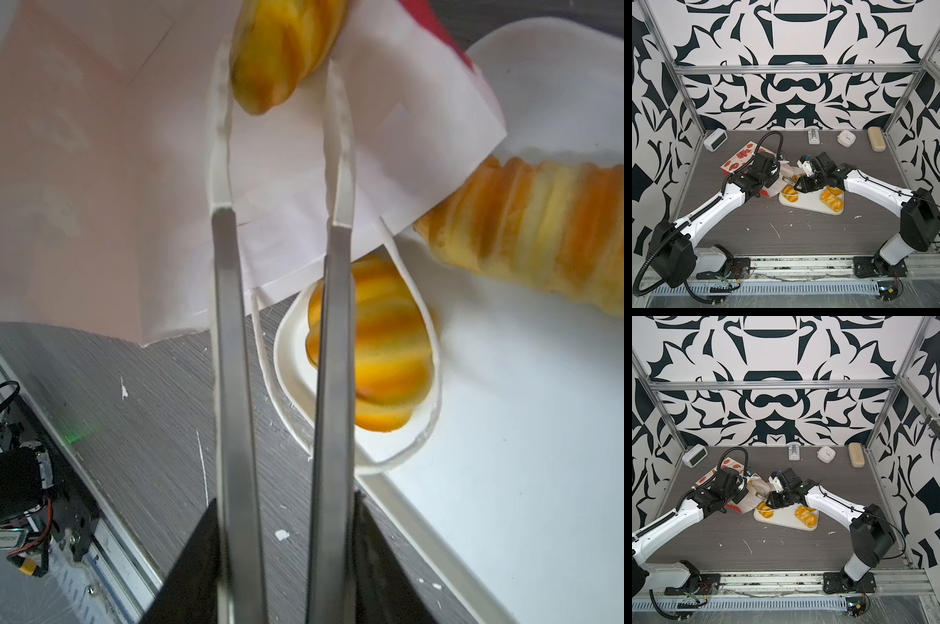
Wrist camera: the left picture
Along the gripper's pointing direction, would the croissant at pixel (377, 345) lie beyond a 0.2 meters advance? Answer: Nope
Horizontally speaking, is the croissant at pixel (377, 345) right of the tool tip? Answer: Yep
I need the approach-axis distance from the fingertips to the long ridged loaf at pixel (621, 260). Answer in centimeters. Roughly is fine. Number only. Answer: 6
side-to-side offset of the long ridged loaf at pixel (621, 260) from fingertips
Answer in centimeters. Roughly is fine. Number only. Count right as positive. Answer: 13
